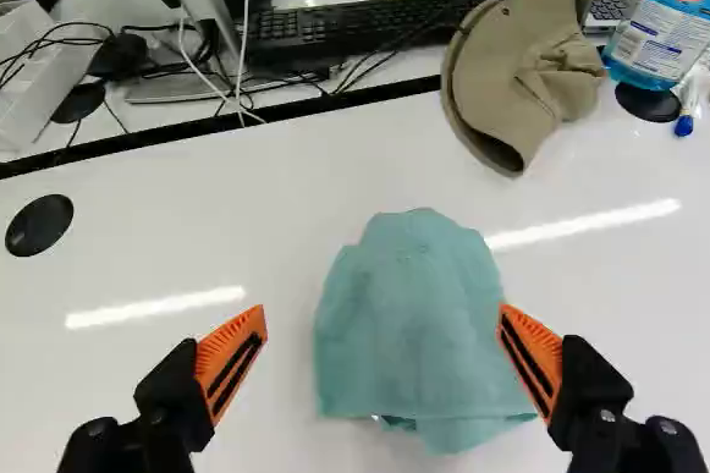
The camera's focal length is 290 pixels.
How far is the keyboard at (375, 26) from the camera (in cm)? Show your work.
Real span ≈ 31.4 cm
Edge pixels: (248, 40), (462, 18)
Span in the image = √((462 − 248)² + (40 − 18)²) = 215 px
Depth = focal length × real span / span in the image = 290 × 31.4 / 215 = 42.4 cm
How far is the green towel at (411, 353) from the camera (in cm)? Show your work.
Real span ≈ 18.4 cm
Edge pixels: (376, 216), (438, 453)
Span in the image = √((438 − 376)² + (453 − 216)²) = 245 px
Depth = focal length × real span / span in the image = 290 × 18.4 / 245 = 21.8 cm
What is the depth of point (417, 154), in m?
0.363
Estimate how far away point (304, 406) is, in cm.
24.8
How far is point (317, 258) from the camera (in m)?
0.308
